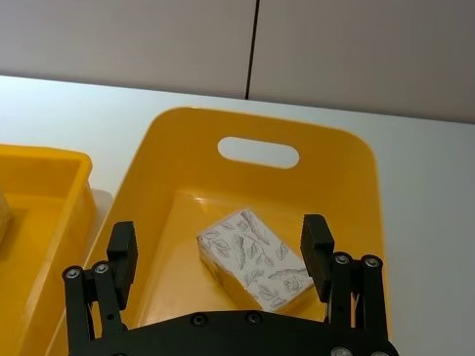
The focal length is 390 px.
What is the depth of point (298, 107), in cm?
54.1
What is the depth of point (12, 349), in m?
0.268
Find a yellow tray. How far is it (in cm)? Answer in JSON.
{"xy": [181, 186], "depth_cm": 43.8}
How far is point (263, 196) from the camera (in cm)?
43.1
